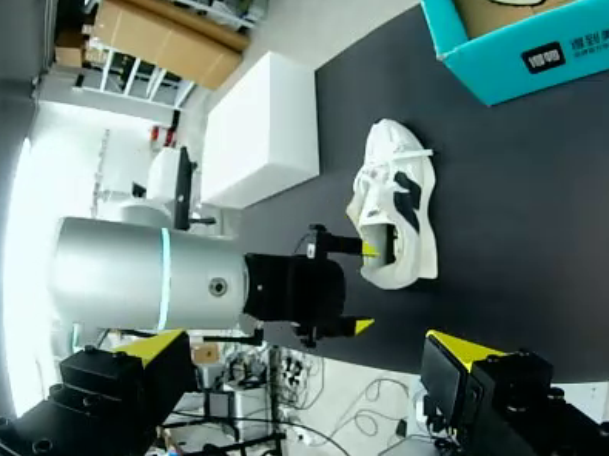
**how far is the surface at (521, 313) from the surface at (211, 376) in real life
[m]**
2.45 m

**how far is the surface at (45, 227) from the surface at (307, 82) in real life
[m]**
4.49 m

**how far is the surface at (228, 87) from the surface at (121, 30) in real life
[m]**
1.47 m

